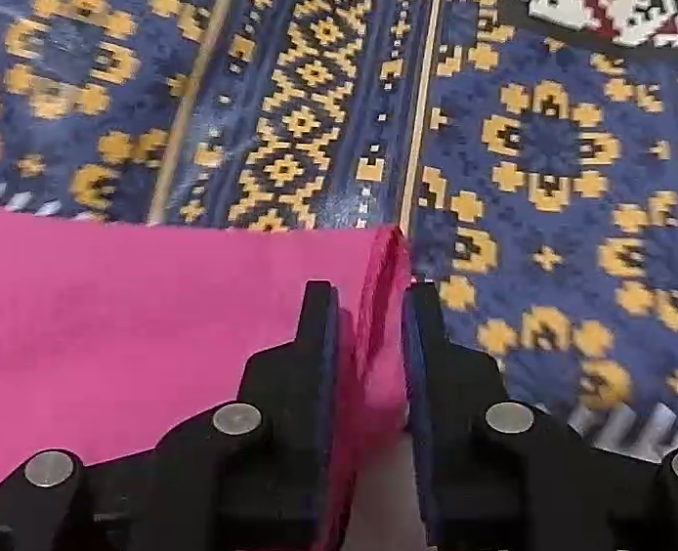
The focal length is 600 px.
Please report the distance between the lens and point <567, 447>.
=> around 7.4 cm
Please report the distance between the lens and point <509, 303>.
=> around 15.1 cm
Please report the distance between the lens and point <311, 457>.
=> around 7.7 cm
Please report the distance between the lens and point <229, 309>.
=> around 14.6 cm
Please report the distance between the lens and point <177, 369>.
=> around 14.1 cm
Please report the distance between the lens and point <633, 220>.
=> around 15.4 cm
